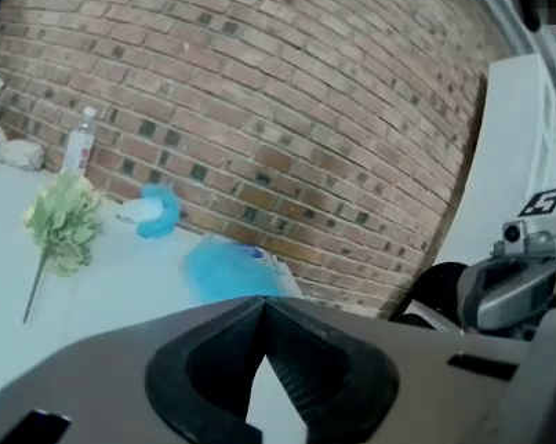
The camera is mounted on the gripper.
far object the spot at pixel (x=153, y=153) vs the spot at pixel (x=444, y=262) ... spot at pixel (x=444, y=262)
far object the bottle at (x=80, y=138) vs the spot at pixel (x=375, y=47) ... spot at pixel (x=375, y=47)
far object the spot at pixel (x=128, y=225) vs the spot at pixel (x=239, y=144) ... spot at pixel (x=239, y=144)
the spot at pixel (x=210, y=265) range from camera (metres) ... 0.340
